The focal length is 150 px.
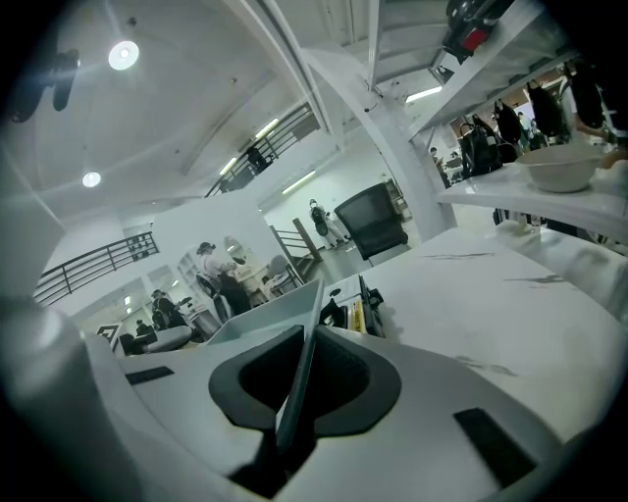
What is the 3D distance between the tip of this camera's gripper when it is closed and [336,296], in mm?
152

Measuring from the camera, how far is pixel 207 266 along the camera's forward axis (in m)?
2.335

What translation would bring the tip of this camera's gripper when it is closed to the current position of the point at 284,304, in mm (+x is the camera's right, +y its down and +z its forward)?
(-35, 24, 97)

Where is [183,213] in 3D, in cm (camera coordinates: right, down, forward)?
(-278.1, -80.7, 252.8)

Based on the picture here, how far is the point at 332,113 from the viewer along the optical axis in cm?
190.3

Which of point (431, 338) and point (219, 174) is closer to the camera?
point (431, 338)

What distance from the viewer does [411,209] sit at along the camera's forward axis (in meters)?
1.048

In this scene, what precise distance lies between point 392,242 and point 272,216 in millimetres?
4275

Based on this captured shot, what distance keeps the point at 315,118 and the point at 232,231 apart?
3.503m

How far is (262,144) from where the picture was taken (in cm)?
361.0

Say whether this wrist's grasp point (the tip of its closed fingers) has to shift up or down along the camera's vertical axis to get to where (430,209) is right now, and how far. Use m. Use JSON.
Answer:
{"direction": "up", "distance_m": 0.336}

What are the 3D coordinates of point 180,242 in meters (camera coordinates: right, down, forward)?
(-2.991, -0.185, 2.681)

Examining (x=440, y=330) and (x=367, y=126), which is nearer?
(x=440, y=330)

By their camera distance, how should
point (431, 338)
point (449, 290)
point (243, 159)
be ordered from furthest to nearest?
1. point (243, 159)
2. point (449, 290)
3. point (431, 338)

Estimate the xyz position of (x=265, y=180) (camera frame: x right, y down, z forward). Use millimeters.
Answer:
(-1352, -1990, 3881)

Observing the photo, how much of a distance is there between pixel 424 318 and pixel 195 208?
352.3 cm

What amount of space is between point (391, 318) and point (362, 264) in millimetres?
2245

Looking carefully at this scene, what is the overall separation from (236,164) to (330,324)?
16.943 feet

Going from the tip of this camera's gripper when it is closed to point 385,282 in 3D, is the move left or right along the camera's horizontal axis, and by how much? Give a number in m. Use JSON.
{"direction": "right", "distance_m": 0.181}

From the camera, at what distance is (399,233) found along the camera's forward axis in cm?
123.1

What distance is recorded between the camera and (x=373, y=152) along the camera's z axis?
12.106ft

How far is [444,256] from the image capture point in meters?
0.276

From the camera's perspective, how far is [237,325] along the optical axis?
0.228 meters

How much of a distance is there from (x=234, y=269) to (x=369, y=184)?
4.058 meters

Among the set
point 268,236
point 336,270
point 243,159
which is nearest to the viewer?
point 268,236

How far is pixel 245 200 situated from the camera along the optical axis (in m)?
2.368

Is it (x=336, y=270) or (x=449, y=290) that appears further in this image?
(x=336, y=270)
